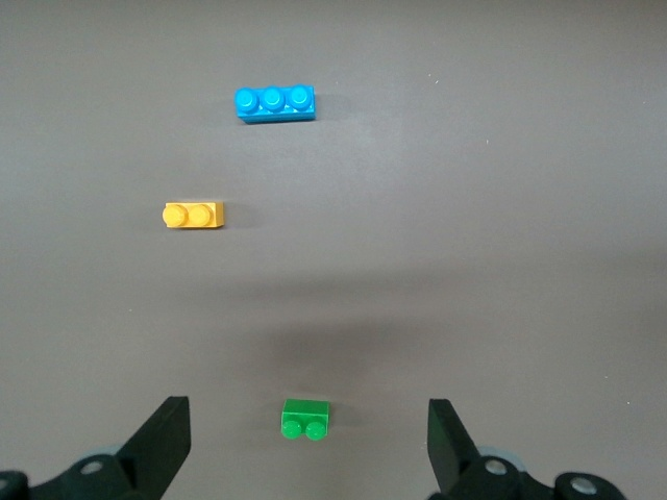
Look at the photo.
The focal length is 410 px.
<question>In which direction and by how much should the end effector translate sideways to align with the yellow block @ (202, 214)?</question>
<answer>I'd say 15.4 cm to the left.</answer>
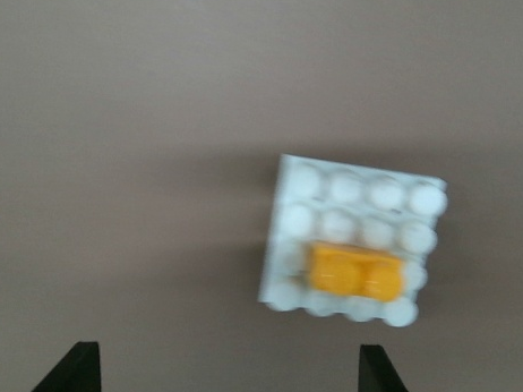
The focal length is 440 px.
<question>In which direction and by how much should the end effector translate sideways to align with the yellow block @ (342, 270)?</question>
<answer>I'd say 7.0 cm to the right.</answer>
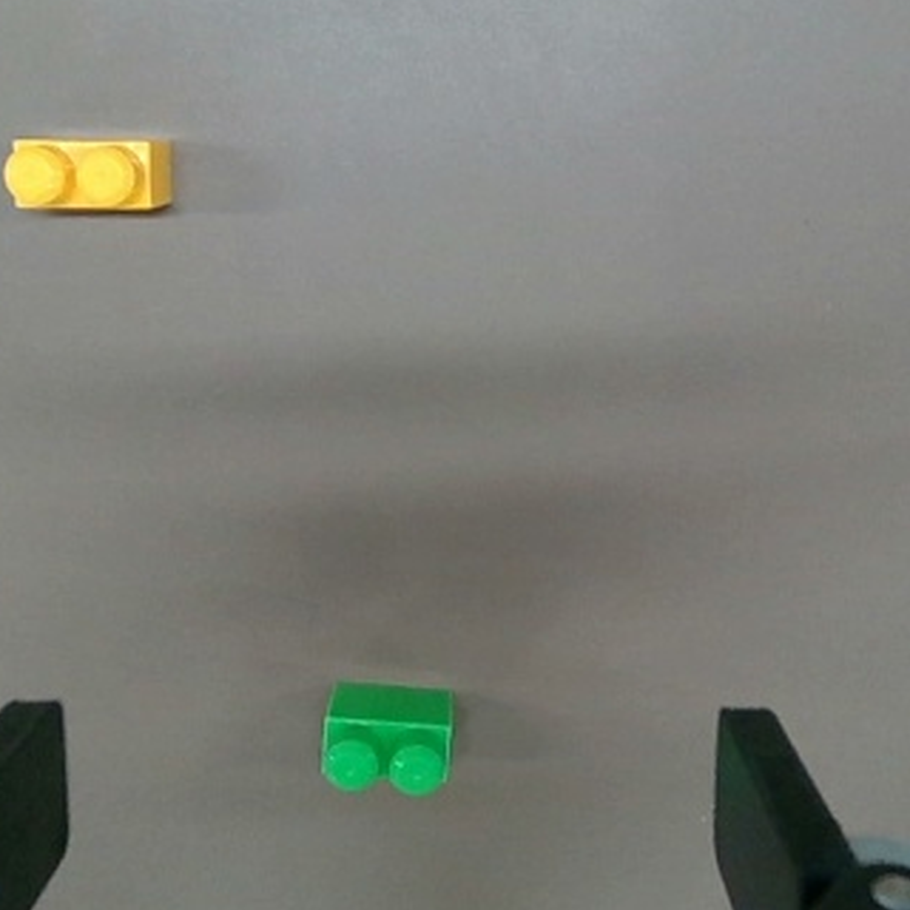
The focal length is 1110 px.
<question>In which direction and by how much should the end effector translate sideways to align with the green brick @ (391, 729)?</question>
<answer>I'd say 2.8 cm to the left.</answer>
